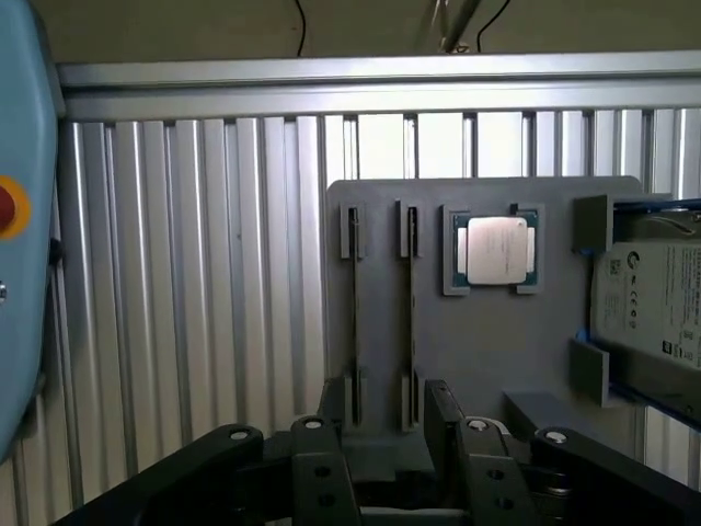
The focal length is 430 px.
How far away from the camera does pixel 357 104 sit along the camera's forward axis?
0.940ft

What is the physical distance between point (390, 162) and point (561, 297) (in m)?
0.14

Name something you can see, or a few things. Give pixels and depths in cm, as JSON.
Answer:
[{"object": "grey holder", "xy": [516, 351], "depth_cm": 28.9}, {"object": "slatted worktop", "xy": [197, 307], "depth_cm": 29.6}, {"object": "ram", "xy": [412, 318], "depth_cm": 28.3}, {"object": "CPU", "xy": [495, 251], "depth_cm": 27.0}, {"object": "hard drive", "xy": [652, 297], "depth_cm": 22.5}]

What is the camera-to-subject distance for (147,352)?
0.977ft

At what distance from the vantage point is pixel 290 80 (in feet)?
0.94

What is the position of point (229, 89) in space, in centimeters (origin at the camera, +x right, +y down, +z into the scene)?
(-8.0, -12.0, 28.7)

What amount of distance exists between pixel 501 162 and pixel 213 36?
1072 millimetres

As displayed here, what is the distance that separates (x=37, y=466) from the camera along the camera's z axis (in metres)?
0.30

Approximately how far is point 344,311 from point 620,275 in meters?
0.17

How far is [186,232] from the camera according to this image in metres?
0.29

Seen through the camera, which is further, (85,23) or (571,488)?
(85,23)

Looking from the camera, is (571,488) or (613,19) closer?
(571,488)

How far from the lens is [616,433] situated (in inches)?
11.55

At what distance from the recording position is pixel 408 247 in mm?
265

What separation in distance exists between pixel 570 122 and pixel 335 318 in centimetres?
20.6

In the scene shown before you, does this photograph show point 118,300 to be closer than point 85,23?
Yes

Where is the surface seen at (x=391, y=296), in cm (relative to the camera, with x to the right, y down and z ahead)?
(2.8, 1.9, 28.6)

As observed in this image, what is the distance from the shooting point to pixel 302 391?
0.981 ft
